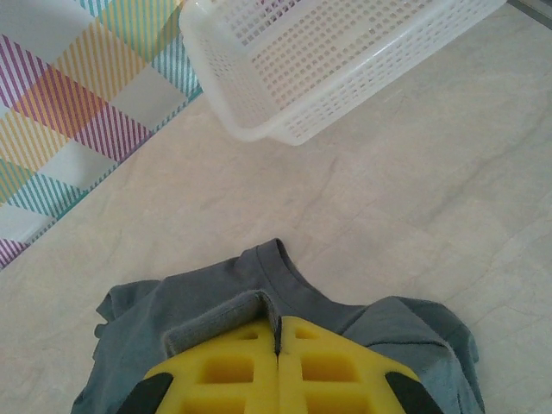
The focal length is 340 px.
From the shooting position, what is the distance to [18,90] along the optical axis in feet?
1.463

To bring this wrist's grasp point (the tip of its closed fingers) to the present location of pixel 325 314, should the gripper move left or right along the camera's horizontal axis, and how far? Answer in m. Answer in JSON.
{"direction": "right", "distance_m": 0.053}

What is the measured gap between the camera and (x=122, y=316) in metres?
0.413

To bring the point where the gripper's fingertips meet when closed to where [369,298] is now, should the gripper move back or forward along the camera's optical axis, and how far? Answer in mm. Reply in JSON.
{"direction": "forward", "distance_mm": 237}

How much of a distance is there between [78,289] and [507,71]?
2.085 feet

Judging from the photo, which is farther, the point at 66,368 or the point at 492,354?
the point at 66,368

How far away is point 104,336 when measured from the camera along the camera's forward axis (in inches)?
16.45

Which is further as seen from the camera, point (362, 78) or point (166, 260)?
point (166, 260)

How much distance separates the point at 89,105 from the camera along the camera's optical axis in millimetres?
502

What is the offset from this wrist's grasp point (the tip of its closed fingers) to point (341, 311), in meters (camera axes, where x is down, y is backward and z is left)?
(0.068, -0.244, -0.068)

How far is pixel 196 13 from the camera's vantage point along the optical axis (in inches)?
17.28

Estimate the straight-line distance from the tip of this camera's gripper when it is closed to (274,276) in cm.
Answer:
28.1

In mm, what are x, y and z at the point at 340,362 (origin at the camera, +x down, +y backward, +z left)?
(33, -71, -14)

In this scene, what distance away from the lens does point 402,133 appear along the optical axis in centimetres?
36.5

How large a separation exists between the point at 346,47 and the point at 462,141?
19.1 centimetres

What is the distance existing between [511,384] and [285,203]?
266 millimetres

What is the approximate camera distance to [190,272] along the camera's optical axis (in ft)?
1.262

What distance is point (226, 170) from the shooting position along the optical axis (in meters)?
0.465

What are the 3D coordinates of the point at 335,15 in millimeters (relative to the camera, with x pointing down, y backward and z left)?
(-257, -448, -85)

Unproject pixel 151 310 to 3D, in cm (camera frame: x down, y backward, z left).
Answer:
(11.7, -38.5, 13.8)

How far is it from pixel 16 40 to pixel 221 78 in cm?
25.2

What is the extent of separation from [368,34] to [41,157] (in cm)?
51.7

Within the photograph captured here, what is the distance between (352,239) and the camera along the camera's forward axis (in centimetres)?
35.6

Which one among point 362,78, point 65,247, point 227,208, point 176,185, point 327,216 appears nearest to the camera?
point 362,78

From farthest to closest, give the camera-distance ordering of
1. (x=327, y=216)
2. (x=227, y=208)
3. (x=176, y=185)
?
(x=176, y=185) → (x=227, y=208) → (x=327, y=216)

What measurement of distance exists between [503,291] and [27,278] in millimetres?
719

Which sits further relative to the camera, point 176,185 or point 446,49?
point 176,185
